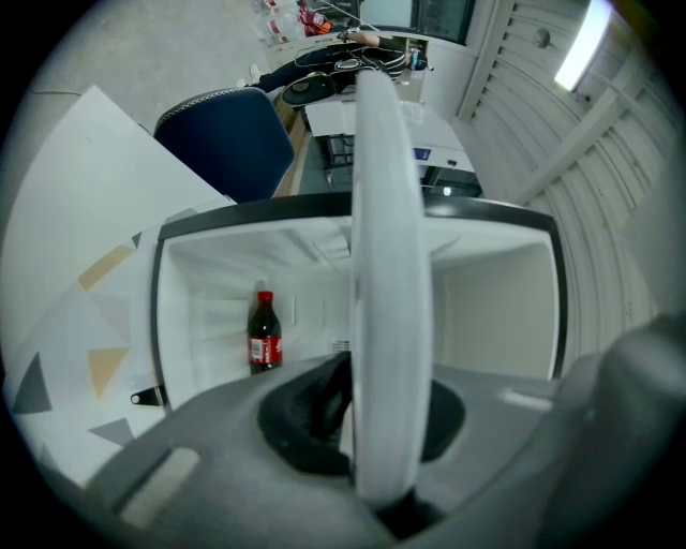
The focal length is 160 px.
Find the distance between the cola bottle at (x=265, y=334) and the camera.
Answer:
0.286 metres
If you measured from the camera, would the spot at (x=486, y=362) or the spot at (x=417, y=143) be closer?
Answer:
the spot at (x=486, y=362)
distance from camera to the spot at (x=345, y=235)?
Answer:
0.137 metres
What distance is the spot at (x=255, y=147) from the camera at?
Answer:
0.417 metres
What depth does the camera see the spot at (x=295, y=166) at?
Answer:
2.104 metres
